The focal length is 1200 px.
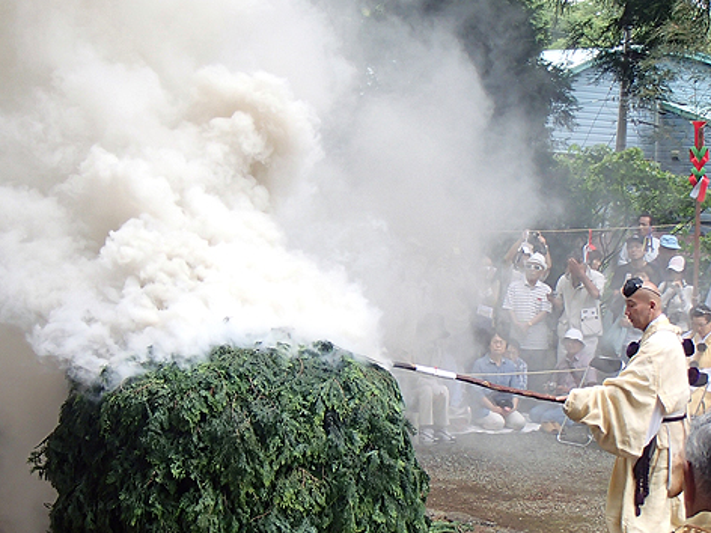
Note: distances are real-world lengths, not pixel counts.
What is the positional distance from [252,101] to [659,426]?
2.95 metres

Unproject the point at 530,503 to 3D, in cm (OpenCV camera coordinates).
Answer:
(137, 185, 920)

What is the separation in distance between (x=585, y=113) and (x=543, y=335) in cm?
1612

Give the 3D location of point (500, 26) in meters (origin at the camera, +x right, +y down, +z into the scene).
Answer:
(1.69, -2.79, 13.95)

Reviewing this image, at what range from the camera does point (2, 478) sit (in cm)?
732

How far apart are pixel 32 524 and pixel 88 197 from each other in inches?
76.3

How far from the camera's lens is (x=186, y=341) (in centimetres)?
568

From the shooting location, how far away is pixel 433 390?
12.4 metres

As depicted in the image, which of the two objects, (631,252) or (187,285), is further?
(631,252)

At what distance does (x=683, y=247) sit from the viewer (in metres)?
20.3

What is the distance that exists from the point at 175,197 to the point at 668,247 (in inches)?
305

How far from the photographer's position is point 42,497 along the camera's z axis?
685 centimetres

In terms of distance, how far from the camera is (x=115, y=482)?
205 inches

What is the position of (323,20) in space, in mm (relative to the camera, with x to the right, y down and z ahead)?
(-282, -2210, 10920)

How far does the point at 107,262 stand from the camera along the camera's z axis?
6.19 metres

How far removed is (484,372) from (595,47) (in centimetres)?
397

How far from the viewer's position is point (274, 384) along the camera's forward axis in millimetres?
5416

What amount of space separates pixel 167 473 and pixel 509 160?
10367mm

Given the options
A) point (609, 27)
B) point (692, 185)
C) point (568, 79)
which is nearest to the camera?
point (609, 27)

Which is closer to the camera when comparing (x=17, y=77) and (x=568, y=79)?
(x=17, y=77)

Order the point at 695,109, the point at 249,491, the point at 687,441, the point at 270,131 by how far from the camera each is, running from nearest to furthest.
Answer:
the point at 687,441 < the point at 249,491 < the point at 270,131 < the point at 695,109

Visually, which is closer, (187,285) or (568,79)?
(187,285)

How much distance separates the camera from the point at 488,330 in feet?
43.3
